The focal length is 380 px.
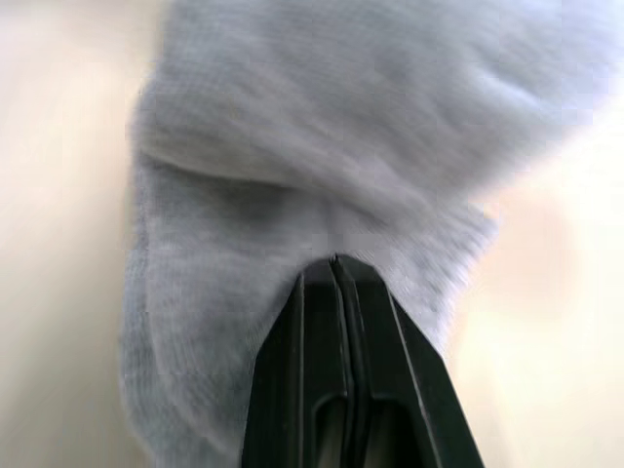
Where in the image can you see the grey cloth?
(342, 128)

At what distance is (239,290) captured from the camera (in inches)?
3.39

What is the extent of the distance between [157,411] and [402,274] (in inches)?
2.50

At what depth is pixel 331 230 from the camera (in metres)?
0.095

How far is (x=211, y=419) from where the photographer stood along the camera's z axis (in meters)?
0.076

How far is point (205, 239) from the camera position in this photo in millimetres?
89

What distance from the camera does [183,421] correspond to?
76 millimetres

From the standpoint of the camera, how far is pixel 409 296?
96 mm

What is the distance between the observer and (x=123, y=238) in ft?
0.282

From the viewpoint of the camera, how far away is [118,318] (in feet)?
0.262

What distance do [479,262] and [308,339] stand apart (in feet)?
0.189

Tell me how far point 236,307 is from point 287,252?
1.7cm

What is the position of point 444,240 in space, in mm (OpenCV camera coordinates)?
(34, 2, 99)

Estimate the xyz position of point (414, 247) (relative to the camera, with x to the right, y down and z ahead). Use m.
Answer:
(0.027, 0.004, 0.099)

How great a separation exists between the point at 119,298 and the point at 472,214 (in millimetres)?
86
